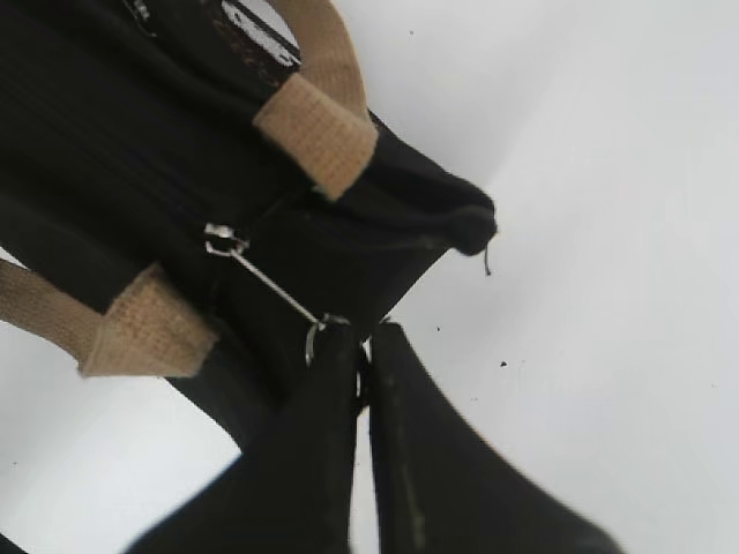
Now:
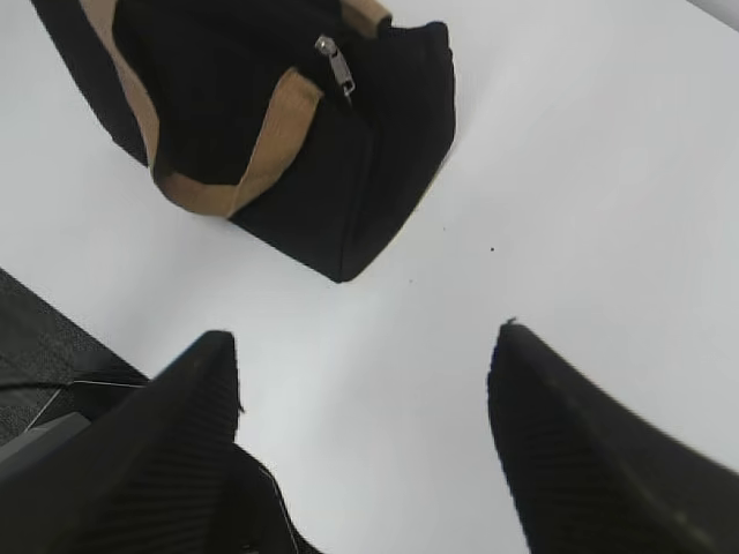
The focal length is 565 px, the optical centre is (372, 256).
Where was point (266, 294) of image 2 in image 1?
[144, 417]
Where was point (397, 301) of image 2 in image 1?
hidden
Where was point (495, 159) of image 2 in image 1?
[511, 224]
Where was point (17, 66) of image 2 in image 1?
out of view
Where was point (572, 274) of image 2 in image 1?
[596, 406]
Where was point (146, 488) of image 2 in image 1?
on the gripper
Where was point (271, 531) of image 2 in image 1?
out of view
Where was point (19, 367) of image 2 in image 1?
out of view
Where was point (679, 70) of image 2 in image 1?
out of view
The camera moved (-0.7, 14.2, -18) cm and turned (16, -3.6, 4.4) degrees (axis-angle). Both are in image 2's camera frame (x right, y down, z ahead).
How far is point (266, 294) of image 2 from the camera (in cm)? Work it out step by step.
Same point in image 1: (144, 417)
Lens distortion: small
Corrected for the turn = (144, 417) rotated by (-16, 3.6, -4.4) degrees = (178, 620)
Parallax in y = 620 − 294 = 326 px
Pixels from centre = 620 − 256 = 364 px
Depth = (focal length × move down − pixels from centre × move ahead) / parallax = (565 × 14.2 − 364 × (-18)) / 326 = (8023 − (-6552)) / 326 = 14575 / 326 = 44.7 cm
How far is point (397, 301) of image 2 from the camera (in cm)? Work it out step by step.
Same point in image 1: hidden, so can't triangulate
Estimated depth ≈ 45.1 cm
